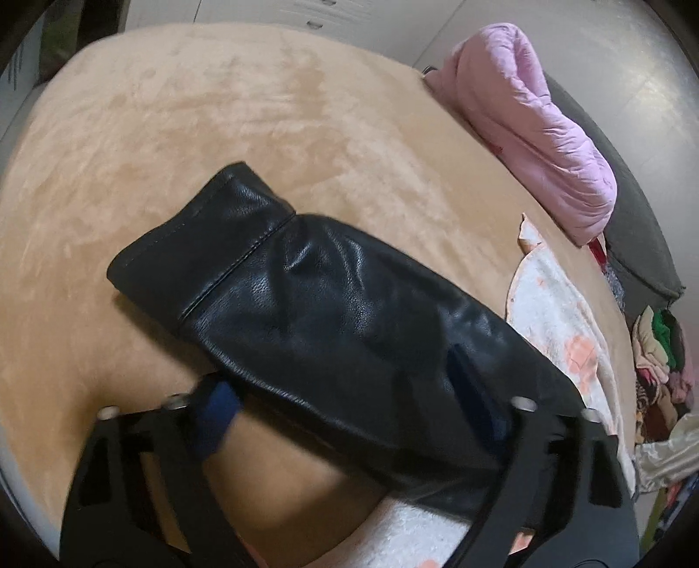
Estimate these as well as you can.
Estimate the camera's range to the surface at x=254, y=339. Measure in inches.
4.0 in.
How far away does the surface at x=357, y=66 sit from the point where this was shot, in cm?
50.8 cm.
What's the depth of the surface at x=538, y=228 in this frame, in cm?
50.1 cm.
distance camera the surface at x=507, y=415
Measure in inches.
2.5 in.
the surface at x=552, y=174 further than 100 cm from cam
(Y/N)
N.
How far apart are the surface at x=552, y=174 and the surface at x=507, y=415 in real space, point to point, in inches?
32.7 in.
